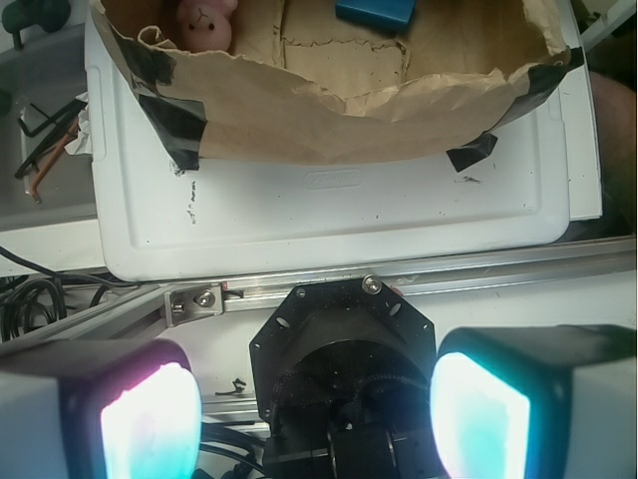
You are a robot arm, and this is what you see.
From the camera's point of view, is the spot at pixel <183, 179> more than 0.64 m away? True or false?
False.
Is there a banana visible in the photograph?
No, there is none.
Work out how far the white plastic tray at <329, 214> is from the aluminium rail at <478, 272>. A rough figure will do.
0.14 m.
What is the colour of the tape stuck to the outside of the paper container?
The tape is black.
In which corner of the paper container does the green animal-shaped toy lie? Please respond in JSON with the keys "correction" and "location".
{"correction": "The animal-shaped toy is pink, not green.", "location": "upper left of the visible part of the container"}
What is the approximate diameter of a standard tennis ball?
A standard tennis ball is approximately 6.7 centimetres in diameter.
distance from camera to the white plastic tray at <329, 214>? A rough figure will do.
0.28 m.
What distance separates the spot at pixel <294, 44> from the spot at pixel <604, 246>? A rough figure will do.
0.34 m.
